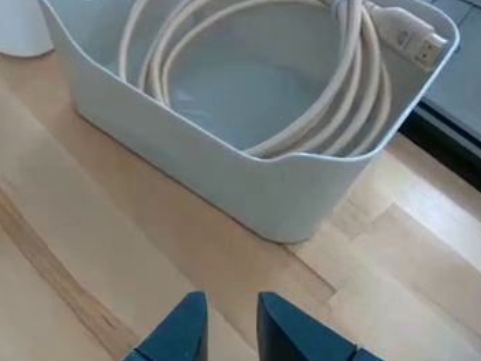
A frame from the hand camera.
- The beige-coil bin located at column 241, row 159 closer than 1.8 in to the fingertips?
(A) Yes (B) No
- (B)
